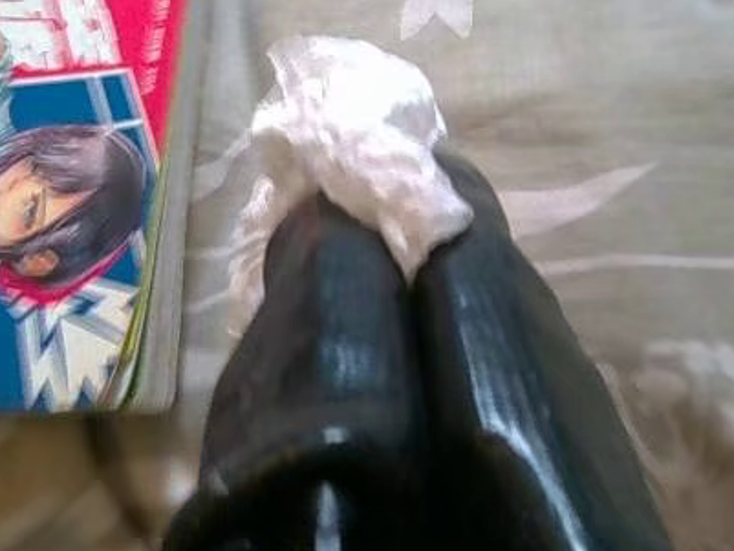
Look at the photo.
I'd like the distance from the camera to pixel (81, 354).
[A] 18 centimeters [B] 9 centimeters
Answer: A
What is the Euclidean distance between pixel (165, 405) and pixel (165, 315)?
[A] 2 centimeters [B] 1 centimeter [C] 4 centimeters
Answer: A
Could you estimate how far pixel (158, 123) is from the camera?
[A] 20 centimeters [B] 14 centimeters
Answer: A
